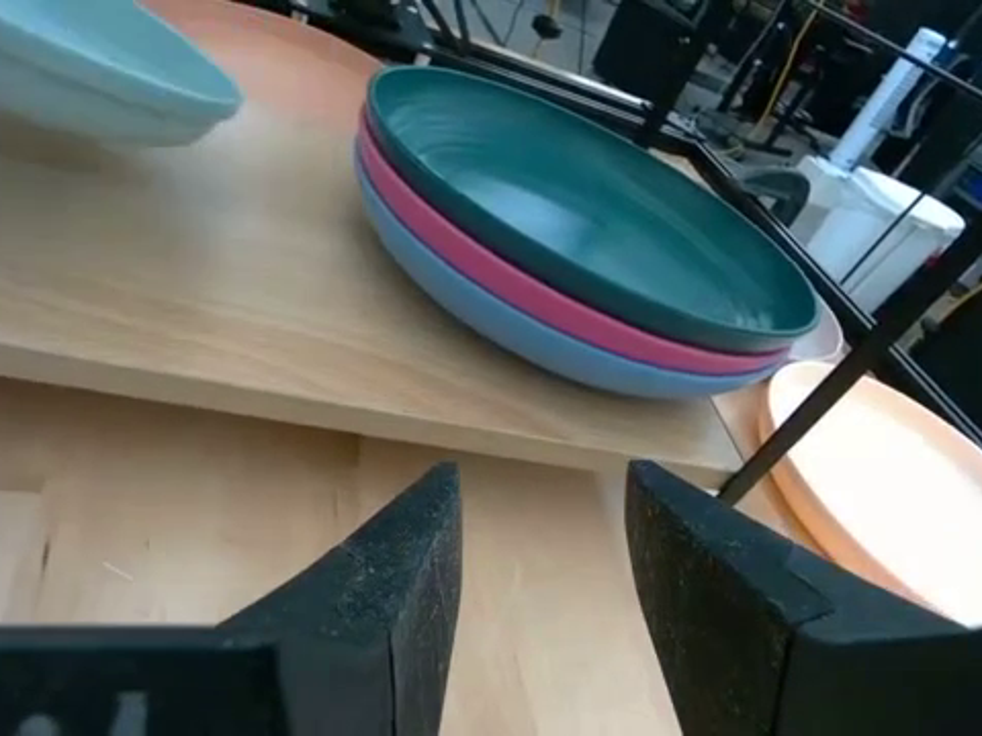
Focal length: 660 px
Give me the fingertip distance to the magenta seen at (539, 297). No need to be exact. Around 4 inches to the magenta seen at (539, 297).
